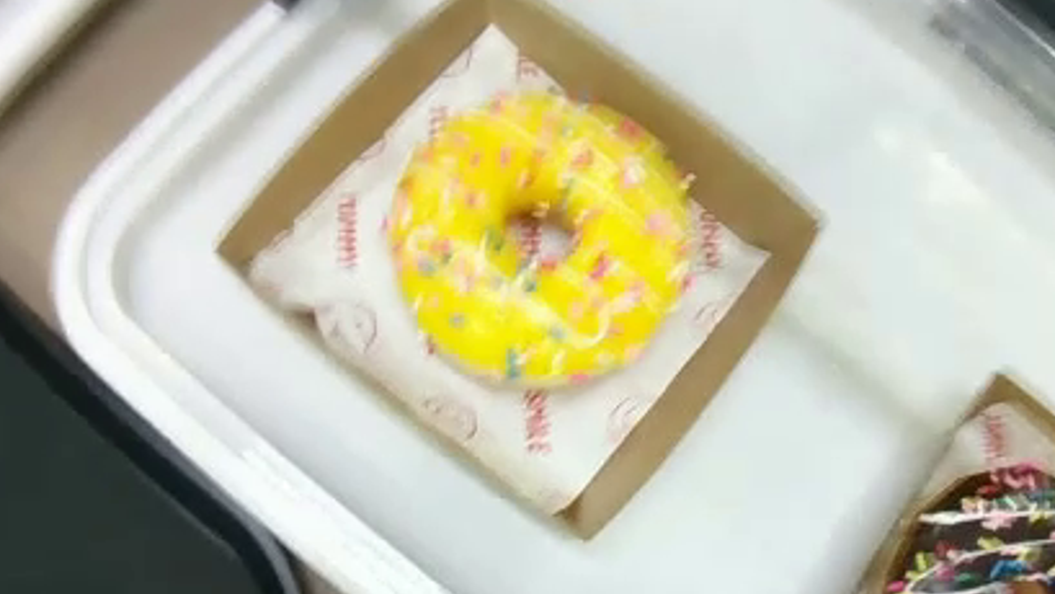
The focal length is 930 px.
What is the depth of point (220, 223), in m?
0.282
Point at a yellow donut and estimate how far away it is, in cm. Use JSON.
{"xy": [535, 324], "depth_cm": 26.2}
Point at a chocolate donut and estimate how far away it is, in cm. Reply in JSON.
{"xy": [1004, 592], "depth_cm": 26.0}
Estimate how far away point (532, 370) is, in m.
0.265
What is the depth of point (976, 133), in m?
0.338
